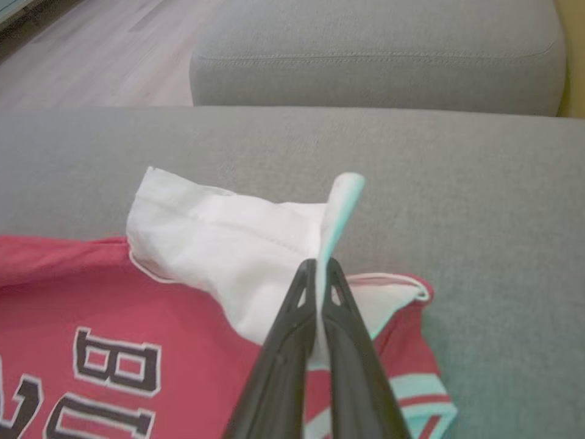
Tell me which of pixel (x=56, y=57) and pixel (x=80, y=293) sits nearer to the lens. Pixel (x=80, y=293)
Please determine how far apart pixel (x=405, y=329) and pixel (x=425, y=162) are. 0.134 metres
Guess how far pixel (x=91, y=60) is from the lens. 1.553 metres
Find the distance between pixel (x=421, y=213) and the camera. 0.196 metres
Distance, pixel (x=91, y=60) to pixel (x=421, y=213)? 1.882 metres
